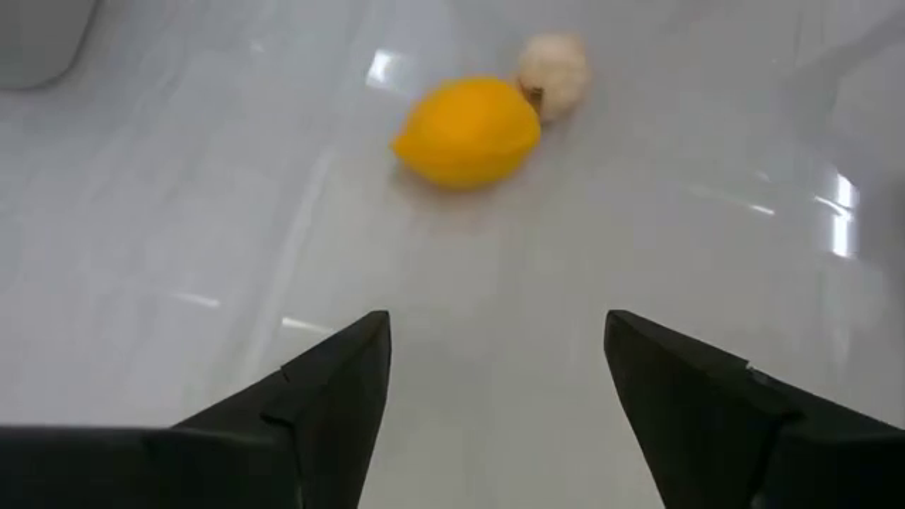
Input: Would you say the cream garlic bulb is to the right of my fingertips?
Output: Yes
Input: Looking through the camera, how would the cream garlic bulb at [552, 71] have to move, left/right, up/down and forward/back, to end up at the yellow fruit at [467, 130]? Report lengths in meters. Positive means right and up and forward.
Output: (-0.042, -0.035, -0.020)
